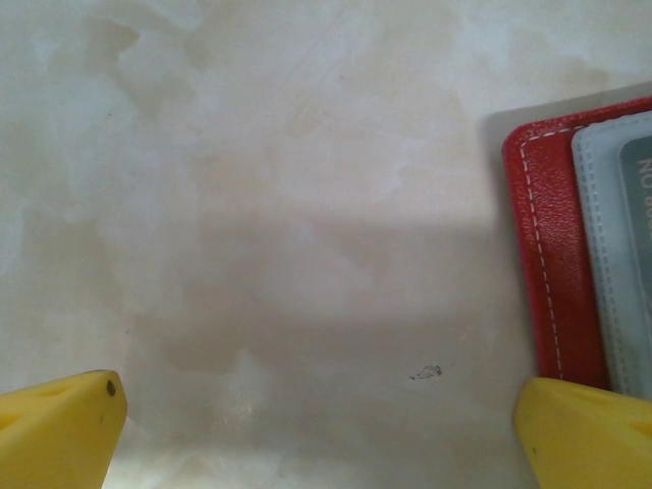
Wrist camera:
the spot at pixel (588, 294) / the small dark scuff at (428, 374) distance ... 39 mm
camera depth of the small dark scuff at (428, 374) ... 94 mm
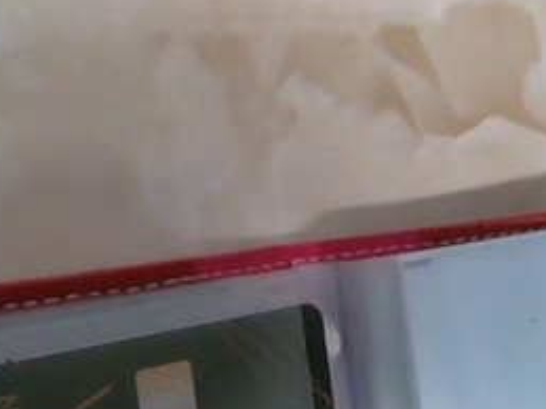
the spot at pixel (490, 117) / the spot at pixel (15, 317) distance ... 98 mm
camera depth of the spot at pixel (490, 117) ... 162 mm
